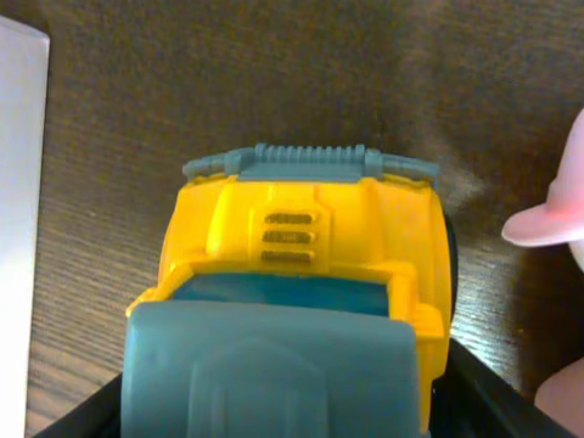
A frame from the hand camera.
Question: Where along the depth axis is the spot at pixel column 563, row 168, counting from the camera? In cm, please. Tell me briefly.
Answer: From the lens, the spot at pixel column 563, row 168 is about 8.1 cm away.

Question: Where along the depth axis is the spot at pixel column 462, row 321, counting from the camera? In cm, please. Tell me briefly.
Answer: From the lens, the spot at pixel column 462, row 321 is about 11.0 cm away.

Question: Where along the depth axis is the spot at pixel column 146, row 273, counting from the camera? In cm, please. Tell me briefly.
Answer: From the lens, the spot at pixel column 146, row 273 is about 12.5 cm away.

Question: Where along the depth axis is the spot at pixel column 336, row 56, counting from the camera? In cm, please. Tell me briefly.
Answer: From the lens, the spot at pixel column 336, row 56 is about 10.4 cm away.

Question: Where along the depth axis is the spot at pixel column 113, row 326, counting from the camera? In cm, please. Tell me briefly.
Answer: From the lens, the spot at pixel column 113, row 326 is about 13.0 cm away.

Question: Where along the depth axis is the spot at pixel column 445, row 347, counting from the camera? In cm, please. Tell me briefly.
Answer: From the lens, the spot at pixel column 445, row 347 is about 7.0 cm away.

